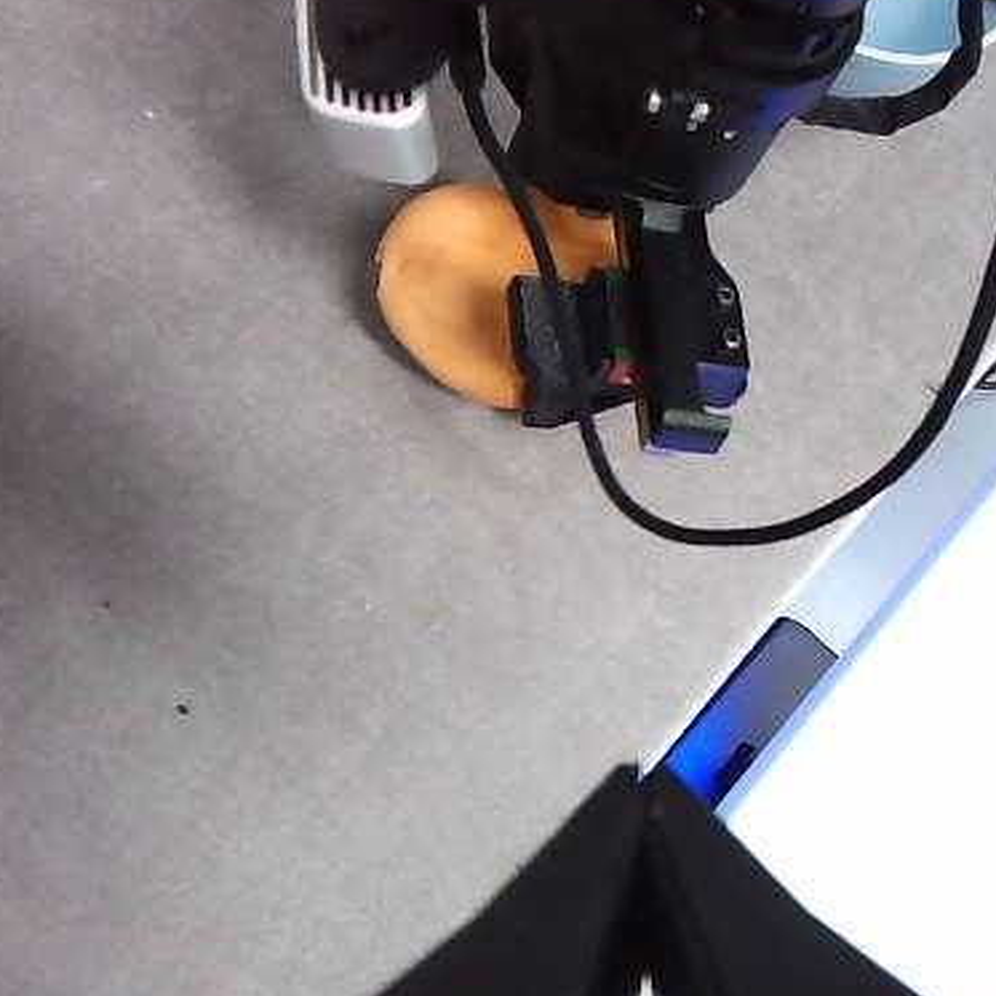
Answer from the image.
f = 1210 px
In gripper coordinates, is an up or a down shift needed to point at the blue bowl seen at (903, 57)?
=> up
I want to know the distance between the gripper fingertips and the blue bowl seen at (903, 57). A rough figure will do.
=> 35 centimetres
